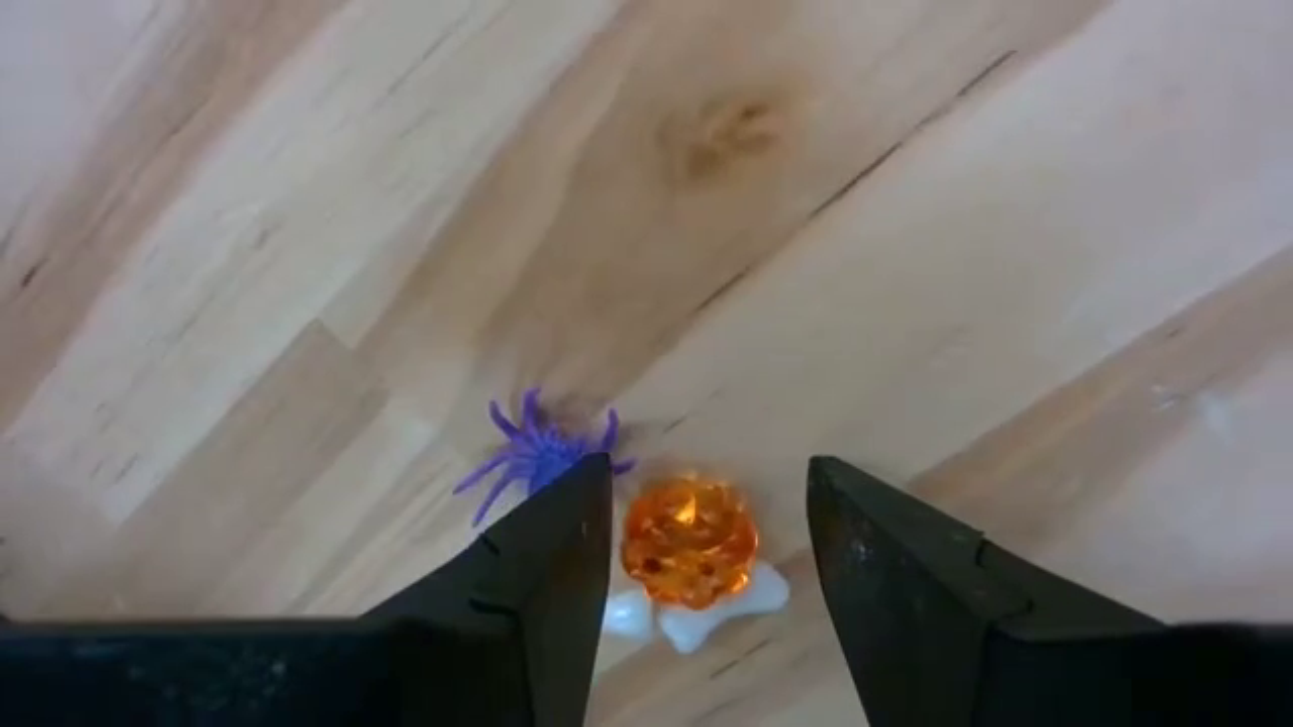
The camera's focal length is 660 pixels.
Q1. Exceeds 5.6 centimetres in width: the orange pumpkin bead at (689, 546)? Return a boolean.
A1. false

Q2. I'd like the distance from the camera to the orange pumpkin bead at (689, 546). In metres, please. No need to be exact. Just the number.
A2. 0.11

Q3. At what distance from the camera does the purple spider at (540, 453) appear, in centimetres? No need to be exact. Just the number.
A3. 12

